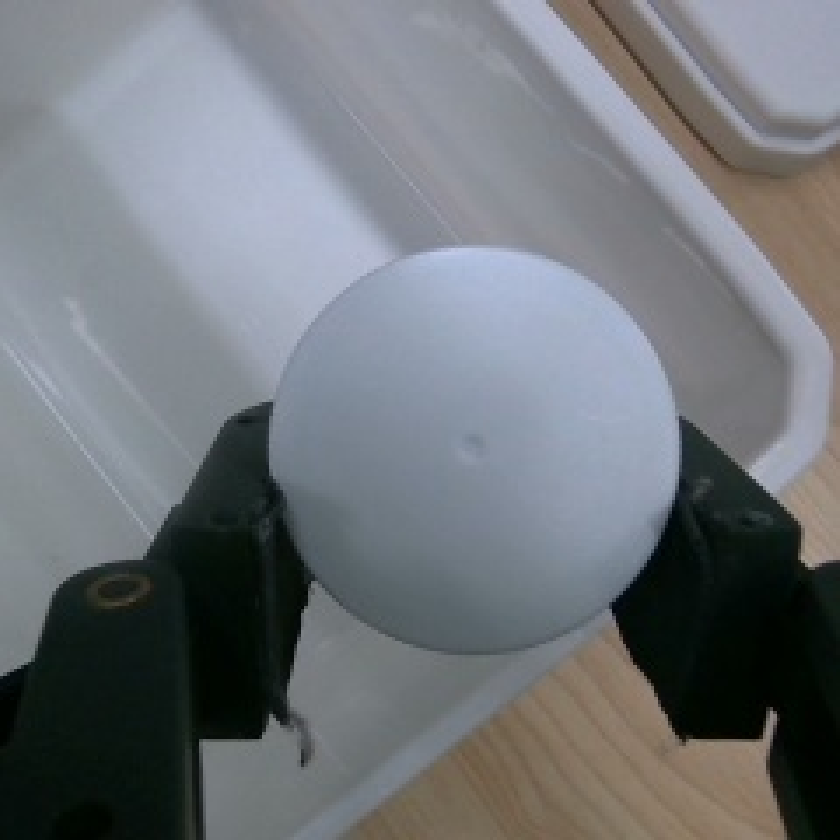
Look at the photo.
I'm about to grab the white ball. How wide is it? Answer in a sentence. -> The real-world width of the white ball is close to 1.7 inches.
